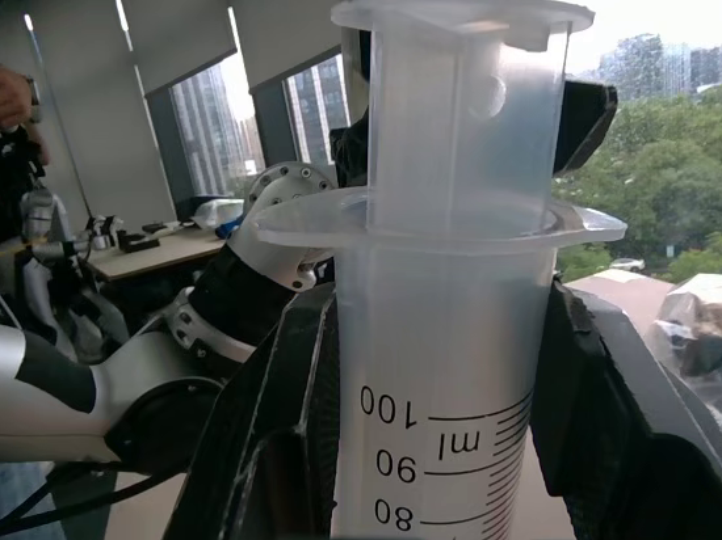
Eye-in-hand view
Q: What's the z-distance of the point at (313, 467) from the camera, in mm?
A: About 63 millimeters.
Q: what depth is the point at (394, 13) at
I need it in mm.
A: About 67 millimeters.
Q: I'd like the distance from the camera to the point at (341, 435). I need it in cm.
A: About 8.9 centimeters.
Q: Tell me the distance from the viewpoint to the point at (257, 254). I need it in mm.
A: About 265 millimeters.
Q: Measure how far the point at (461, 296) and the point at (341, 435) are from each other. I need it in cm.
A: About 3.4 centimeters.
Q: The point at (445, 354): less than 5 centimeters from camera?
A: No.
